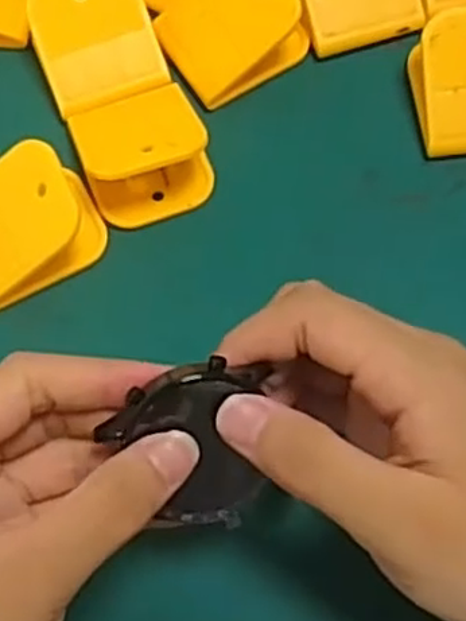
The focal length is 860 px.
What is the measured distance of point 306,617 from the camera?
282 millimetres

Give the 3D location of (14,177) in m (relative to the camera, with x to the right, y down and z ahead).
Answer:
(-0.081, -0.050, 0.316)

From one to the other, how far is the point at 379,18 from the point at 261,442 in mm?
212

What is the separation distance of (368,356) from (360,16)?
0.619 feet

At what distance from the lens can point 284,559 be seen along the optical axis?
286mm

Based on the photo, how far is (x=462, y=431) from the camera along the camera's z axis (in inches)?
8.46

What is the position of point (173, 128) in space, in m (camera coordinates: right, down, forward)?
(-0.023, -0.069, 0.326)

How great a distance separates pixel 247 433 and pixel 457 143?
0.556 ft

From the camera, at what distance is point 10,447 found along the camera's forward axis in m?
0.244

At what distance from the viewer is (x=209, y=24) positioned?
1.157ft

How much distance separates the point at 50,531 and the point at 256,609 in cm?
10.5

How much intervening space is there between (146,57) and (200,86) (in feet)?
0.082

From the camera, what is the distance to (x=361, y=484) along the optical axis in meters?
0.214

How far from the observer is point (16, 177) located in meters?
0.315

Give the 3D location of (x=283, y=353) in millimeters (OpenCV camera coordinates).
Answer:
(14, 12, 241)

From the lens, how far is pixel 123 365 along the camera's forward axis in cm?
23.9

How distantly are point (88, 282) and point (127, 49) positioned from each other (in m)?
0.216

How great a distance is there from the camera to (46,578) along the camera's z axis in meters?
0.203
